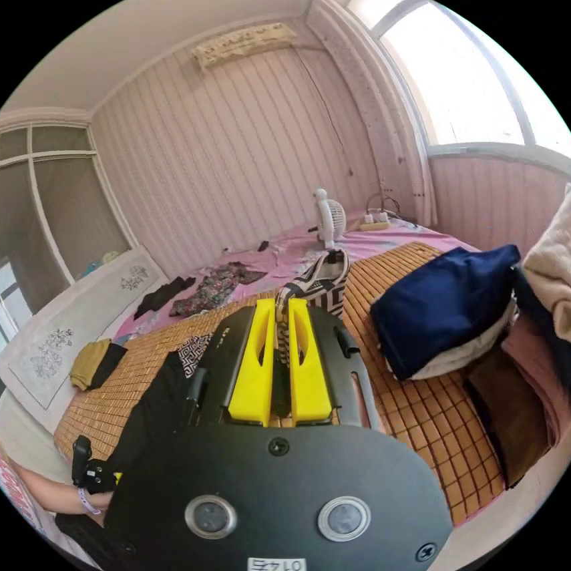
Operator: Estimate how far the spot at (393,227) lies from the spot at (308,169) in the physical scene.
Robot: Around 1009 millimetres, point to point.
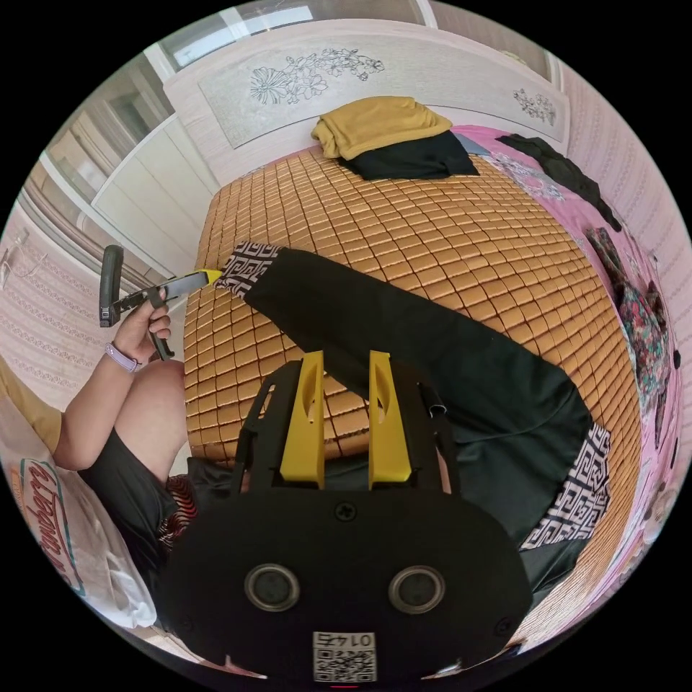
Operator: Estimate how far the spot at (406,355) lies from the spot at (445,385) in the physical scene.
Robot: Around 53 millimetres, point to point.
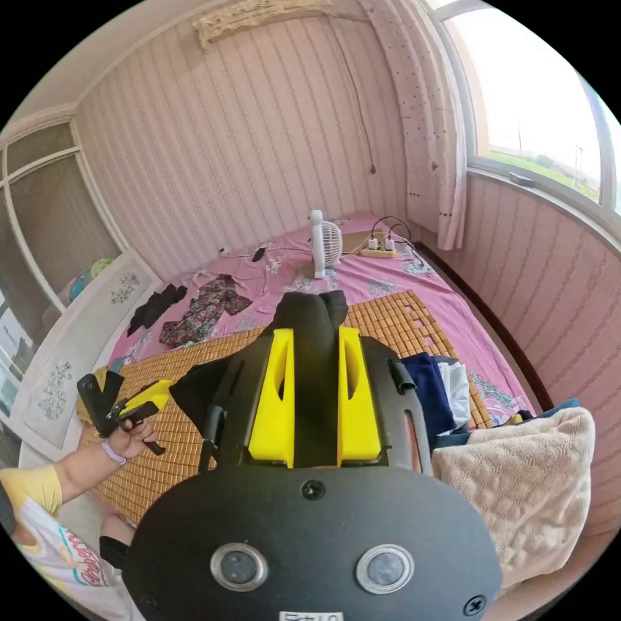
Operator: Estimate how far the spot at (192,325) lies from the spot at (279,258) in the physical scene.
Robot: Around 680 millimetres, point to point.
